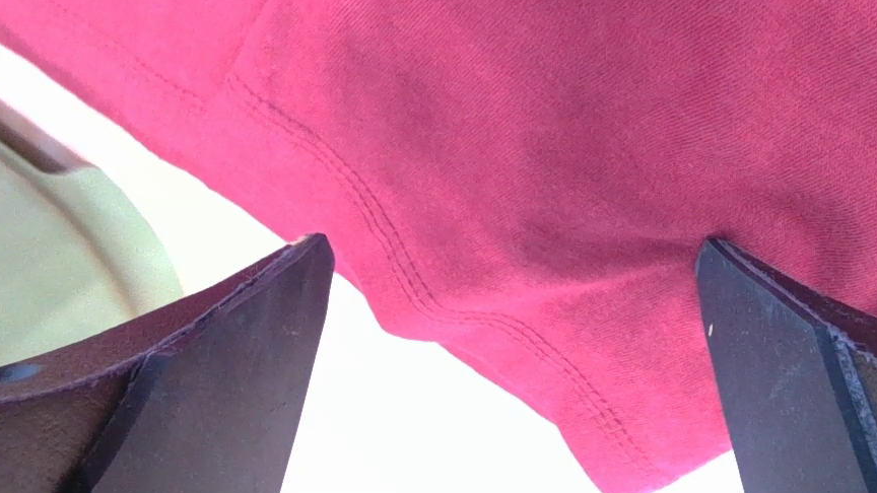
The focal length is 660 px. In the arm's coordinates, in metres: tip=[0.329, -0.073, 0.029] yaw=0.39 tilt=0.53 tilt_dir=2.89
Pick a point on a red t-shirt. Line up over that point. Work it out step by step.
Red t-shirt: at (538, 41)
Spot straight below the gripper: (534, 232)
Gap right in the image ≈ -0.003 m
Gap up in the image ≈ 0.045 m
Image right, in the arm's axes = (cos(yaw), sin(yaw)) = (cos(0.39), sin(0.39)) = (0.925, 0.380)
Image up, in the arm's axes = (-sin(yaw), cos(yaw)) = (-0.380, 0.925)
Move = gap right × image right + gap up × image up = -0.003 × (0.925, 0.380) + 0.045 × (-0.380, 0.925) = (-0.020, 0.040) m
Target = tip + move = (0.329, -0.073) + (-0.020, 0.040) = (0.309, -0.033) m
Length of the move = √((-0.020)² + 0.040²) = 0.045 m
Lined up before moving (within 0.02 m)? 0.045 ≥ 0.02, so no
